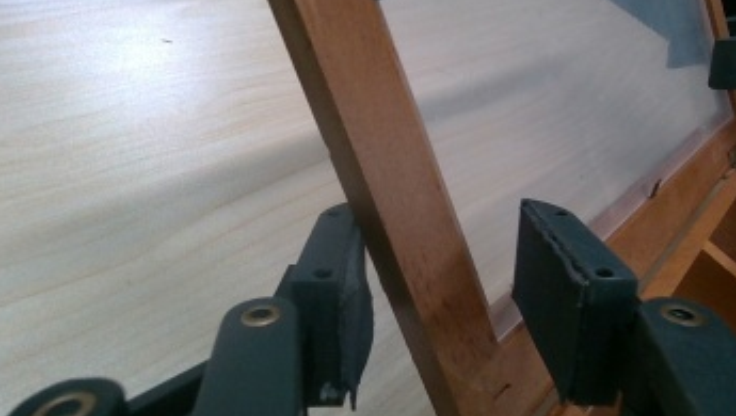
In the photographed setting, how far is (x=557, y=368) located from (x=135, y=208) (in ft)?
0.488

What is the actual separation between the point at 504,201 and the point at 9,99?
0.189m

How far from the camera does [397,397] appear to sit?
150 millimetres

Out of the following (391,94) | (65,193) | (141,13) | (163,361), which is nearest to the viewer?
(391,94)

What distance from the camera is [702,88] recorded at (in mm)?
215

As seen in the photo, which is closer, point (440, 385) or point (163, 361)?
point (440, 385)

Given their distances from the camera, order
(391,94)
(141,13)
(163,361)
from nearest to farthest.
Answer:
(391,94), (163,361), (141,13)

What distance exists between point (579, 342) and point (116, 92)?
0.668 ft

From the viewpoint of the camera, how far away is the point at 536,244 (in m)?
0.085

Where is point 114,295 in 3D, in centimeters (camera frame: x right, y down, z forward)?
(-7.8, 2.7, 14.7)

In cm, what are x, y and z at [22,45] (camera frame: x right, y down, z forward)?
(-14.5, -6.8, 20.4)

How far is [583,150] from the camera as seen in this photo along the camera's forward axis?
14.6cm

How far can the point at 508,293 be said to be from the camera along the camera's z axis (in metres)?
0.099

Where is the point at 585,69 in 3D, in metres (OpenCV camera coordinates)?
(0.075, -0.048, 0.155)

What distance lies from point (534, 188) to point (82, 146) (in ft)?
0.535

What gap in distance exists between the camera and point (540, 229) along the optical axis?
84 mm

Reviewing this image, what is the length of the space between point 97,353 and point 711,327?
147 millimetres

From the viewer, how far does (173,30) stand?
0.785ft

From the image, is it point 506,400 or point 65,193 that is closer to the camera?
point 506,400

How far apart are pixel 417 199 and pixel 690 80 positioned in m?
0.196

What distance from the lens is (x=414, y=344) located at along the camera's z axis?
0.088 m

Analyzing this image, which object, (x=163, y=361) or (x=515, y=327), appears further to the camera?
(x=163, y=361)

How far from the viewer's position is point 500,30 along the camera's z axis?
0.122 meters
